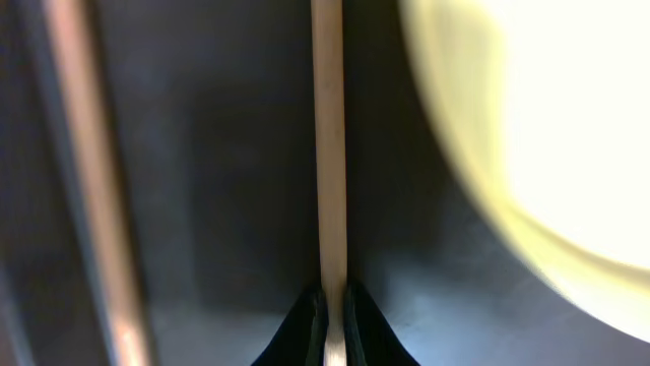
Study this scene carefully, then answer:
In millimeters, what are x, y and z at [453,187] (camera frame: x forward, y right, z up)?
(89, 34, -1)

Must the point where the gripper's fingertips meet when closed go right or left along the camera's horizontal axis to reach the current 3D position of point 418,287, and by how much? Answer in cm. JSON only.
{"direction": "right", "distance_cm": 2.7}

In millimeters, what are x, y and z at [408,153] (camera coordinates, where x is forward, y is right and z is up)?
(88, 22, 8)

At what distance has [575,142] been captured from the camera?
0.267ft

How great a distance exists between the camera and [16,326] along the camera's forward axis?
96 mm

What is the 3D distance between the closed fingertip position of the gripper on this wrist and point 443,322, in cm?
3.6

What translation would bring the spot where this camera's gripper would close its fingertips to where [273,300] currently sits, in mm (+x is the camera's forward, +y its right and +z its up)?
(0, -15, 0)

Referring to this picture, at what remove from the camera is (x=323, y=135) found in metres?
0.088

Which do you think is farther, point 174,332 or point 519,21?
point 174,332

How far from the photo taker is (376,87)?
8.6 centimetres

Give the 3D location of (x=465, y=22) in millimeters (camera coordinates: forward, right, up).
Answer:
(77, 33, 38)

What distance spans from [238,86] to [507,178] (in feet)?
0.239

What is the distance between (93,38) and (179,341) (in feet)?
0.287

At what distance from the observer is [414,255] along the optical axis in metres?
0.093

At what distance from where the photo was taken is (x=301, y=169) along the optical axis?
3.51 inches

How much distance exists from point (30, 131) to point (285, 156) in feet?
0.228

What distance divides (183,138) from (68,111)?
0.031 m

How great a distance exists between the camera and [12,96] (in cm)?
8.8

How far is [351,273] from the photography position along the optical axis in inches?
3.72

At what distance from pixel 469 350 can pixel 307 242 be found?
0.059m

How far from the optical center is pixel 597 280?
88 millimetres
